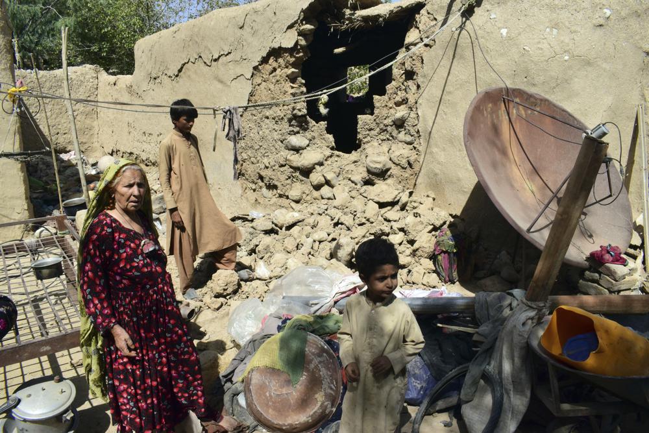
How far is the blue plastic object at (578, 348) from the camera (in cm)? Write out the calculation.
Opposite edges: (563, 346), (598, 346)
Actual size ≈ 17.0 cm
Size in the image = 598 - 563 = 35 px
Focal length ≈ 440 px
Distance from the camera = focal length * actual size / size in the image = 440 * 17.0 / 35 = 213.7 cm
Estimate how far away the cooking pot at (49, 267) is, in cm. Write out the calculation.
Opposite edges: (31, 268), (62, 268)
Actual size ≈ 22.7 cm
Size in the image = 62 - 31 = 31 px
Distance from the camera = focal length * actual size / size in the image = 440 * 22.7 / 31 = 322.2 cm
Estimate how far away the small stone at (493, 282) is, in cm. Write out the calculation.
Opposite edges: (476, 284), (510, 284)
Actual size ≈ 31.3 cm
Size in the image = 510 - 476 = 34 px
Distance from the camera = focal length * actual size / size in the image = 440 * 31.3 / 34 = 405.1 cm
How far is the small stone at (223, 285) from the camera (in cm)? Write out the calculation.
Opposite edges: (207, 284), (239, 283)
Actual size ≈ 29.9 cm
Size in the image = sqrt((239 - 207)^2 + (284 - 283)^2) = 32 px
Distance from the camera = focal length * actual size / size in the image = 440 * 29.9 / 32 = 411.1 cm
